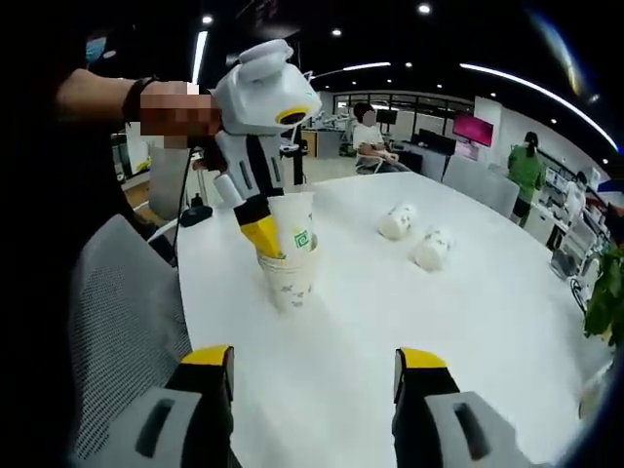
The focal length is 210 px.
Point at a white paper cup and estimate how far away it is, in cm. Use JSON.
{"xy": [291, 275], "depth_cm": 22.7}
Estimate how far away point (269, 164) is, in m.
0.200
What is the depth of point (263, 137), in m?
0.187
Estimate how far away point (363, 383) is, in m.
0.190
